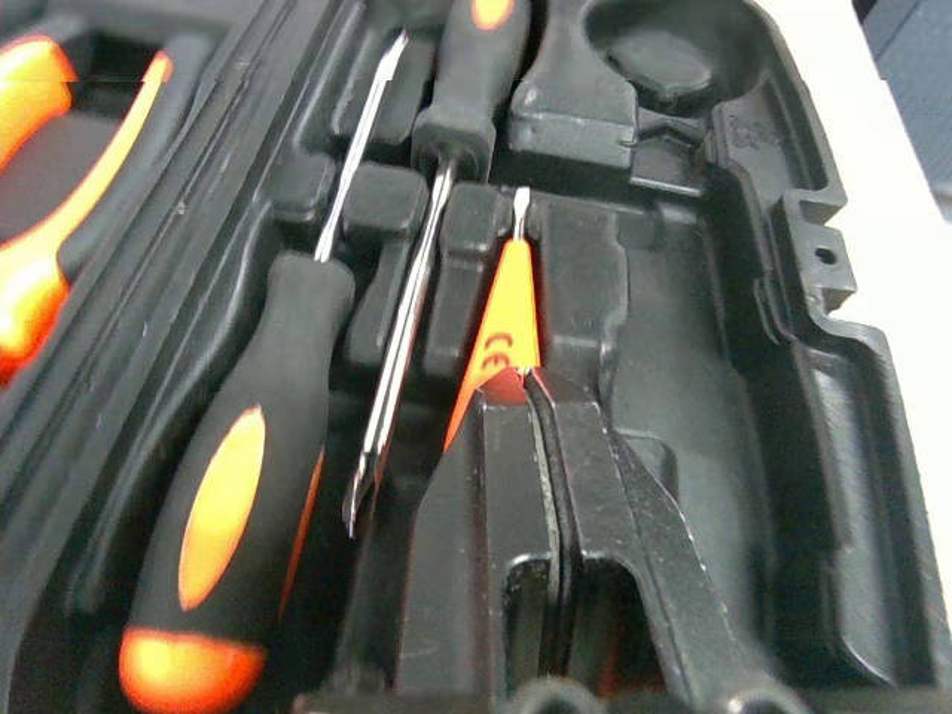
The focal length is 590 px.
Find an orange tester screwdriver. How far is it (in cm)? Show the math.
Position in the image: (507, 341)
Edge pixels: (483, 318), (537, 333)
Size in the image = √((537 − 483)² + (333 − 318)²) = 56 px
Actual size ≈ 1.1 cm
Distance = focal length × actual size ÷ size in the image = 590 × 1.1 ÷ 56 = 11.6 cm
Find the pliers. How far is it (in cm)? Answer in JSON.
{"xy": [45, 63], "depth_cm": 14.3}
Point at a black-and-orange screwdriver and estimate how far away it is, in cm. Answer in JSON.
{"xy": [219, 565], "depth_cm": 8.7}
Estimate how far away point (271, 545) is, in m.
0.092
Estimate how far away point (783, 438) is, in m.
0.122
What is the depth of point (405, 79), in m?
0.167
